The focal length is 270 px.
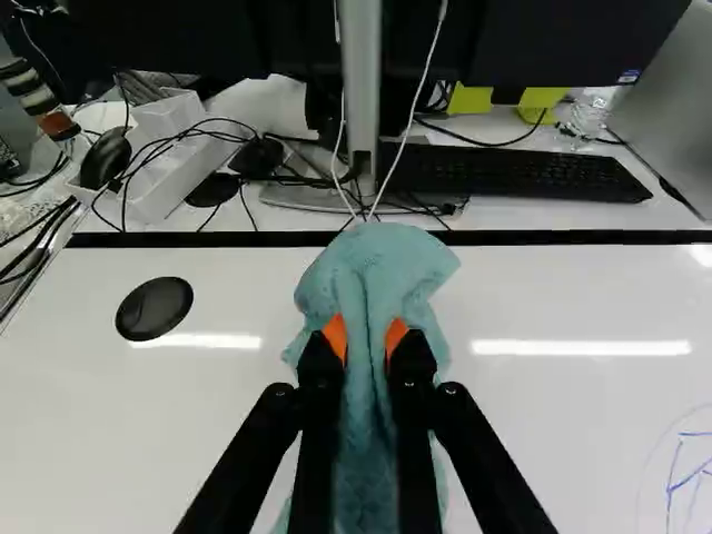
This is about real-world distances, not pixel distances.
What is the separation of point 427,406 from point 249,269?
1.047ft

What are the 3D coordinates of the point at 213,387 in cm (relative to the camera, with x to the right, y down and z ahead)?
(-16.2, 11.7, 28.0)

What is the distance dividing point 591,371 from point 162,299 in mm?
513

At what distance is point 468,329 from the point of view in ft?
1.042

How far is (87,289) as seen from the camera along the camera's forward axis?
0.344 metres

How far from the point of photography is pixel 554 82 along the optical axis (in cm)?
36.4

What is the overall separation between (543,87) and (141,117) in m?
0.620

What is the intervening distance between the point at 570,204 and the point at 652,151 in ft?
0.743

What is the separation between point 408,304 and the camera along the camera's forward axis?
0.494ft

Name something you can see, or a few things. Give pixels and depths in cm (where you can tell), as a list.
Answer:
- ink (670,484)
- cables (439,215)
- towel (378,268): 14.9 cm

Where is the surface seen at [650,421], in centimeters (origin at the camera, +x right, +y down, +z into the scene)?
(29.1, 14.8, 26.2)

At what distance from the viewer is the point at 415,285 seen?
0.155m

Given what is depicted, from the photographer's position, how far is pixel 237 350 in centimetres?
30.2

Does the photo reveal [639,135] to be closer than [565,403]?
No

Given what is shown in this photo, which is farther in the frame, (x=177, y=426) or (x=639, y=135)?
(x=639, y=135)

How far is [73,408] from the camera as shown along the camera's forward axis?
26.4 cm

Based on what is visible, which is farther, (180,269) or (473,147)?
(473,147)

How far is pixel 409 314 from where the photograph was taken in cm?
15.0
